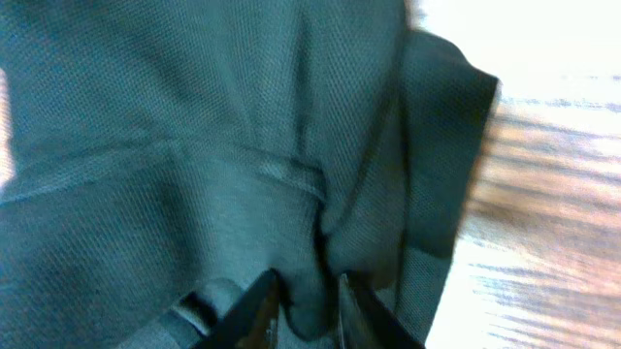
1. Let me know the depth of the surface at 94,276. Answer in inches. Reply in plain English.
Along the camera's viewing axis, the surface at 94,276 is 3.7 inches out.
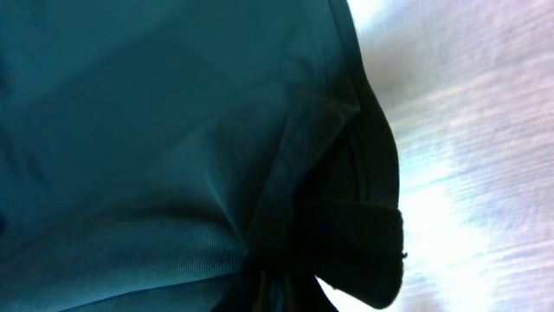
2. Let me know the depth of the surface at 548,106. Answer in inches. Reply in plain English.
Along the camera's viewing axis, the surface at 548,106 is 8.0 inches out.
